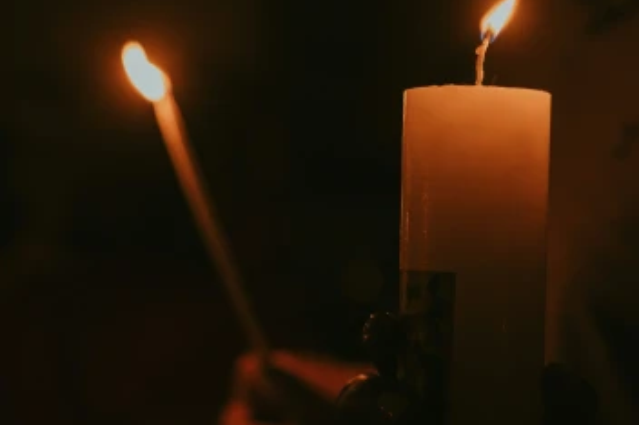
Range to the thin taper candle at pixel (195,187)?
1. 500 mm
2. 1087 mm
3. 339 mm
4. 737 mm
2
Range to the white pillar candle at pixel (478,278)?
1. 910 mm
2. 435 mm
1
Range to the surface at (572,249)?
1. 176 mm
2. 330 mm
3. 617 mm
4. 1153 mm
4
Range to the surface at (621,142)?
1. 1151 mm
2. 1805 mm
1
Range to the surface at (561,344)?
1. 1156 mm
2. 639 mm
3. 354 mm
1
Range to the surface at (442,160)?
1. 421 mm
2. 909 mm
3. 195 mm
2
